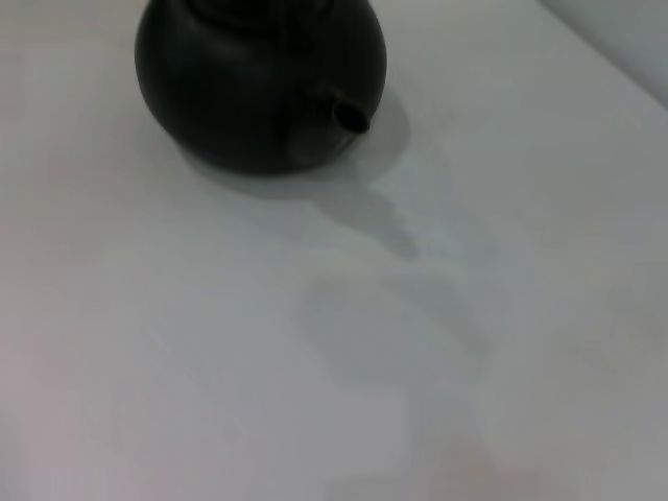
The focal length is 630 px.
In this picture, how far from the camera is point (599,104)? No need to be exact. Tell me briefly. Answer: Along the camera's viewing axis, point (599,104) is 15 inches out.
Estimate depth: point (221,444). No need to be exact. Tell me briefly. Answer: In this image, the depth of point (221,444) is roughly 10 inches.
For the log: distance between point (599,104) and point (551,446)? No need to be exact. Tell me briefly. Answer: From point (599,104) to point (551,446) it is 9 inches.
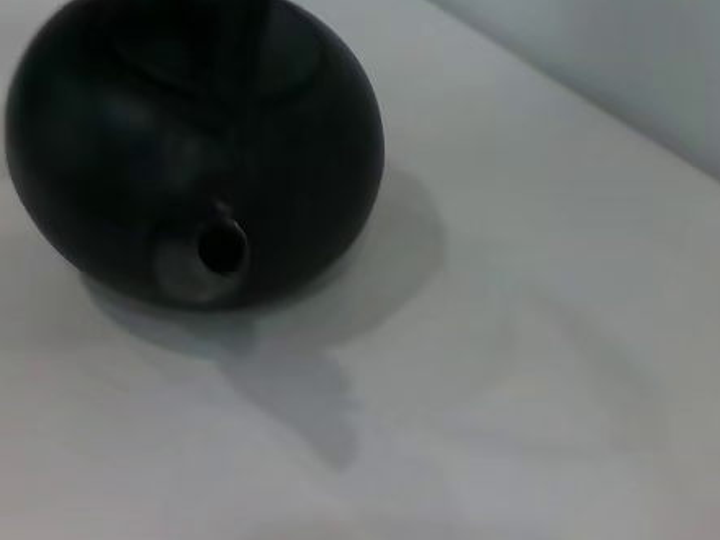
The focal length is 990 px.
In this picture, how far from the camera is point (534,305)? No need to be exact. Tell me briefly. Answer: Along the camera's viewing axis, point (534,305) is 14 inches out.
Estimate depth: point (351,133). No need to be exact. Tell me briefly. Answer: In this image, the depth of point (351,133) is roughly 12 inches.
For the log: distance between point (220,355) and point (472,475)? No need to be exact. Tell me briefly. Answer: From point (220,355) to point (472,475) it is 4 inches.
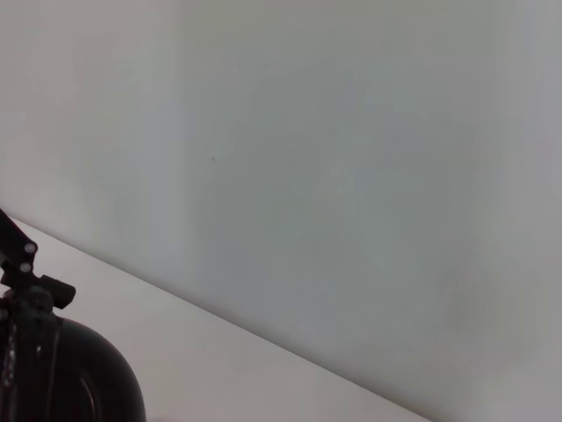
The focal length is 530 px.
In this picture, how far from the camera is point (233,339)? No need to be exact. Tell me briefly. Answer: Along the camera's viewing axis, point (233,339) is 18 inches out.
Estimate depth: point (400,112). No need to be exact. Tell me briefly. Answer: In this image, the depth of point (400,112) is roughly 13 inches.
For the log: distance between point (66,197) and point (400,112)? No need to be exact. Tell me briefly. Answer: From point (66,197) to point (400,112) it is 17 inches.
